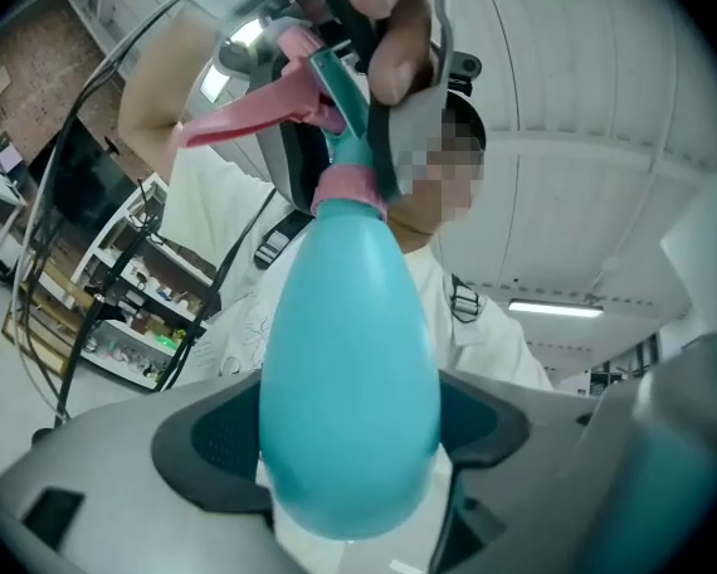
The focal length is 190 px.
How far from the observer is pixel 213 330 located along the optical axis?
19.8cm

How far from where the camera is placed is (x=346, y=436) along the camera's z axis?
0.143 feet

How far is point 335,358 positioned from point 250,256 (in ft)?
0.873

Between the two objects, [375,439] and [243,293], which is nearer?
[375,439]

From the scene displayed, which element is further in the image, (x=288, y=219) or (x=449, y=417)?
(x=288, y=219)

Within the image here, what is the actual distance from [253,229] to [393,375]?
0.941 feet

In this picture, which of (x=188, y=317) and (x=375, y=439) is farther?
(x=188, y=317)

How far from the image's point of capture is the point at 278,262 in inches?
9.57

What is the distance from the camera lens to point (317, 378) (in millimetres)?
48

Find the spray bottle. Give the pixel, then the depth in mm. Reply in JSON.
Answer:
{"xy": [350, 385], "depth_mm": 47}

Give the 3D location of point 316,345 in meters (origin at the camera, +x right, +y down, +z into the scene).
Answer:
(-0.011, 0.016, 0.050)

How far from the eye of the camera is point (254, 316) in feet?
0.681

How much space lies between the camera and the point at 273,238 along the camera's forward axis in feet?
0.878

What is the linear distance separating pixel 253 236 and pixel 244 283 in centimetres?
7.3

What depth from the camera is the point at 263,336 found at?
198mm

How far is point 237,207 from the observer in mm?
239

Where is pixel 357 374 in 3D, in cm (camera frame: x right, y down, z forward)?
(0.0, 2.3, 4.7)

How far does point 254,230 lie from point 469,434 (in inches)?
12.31
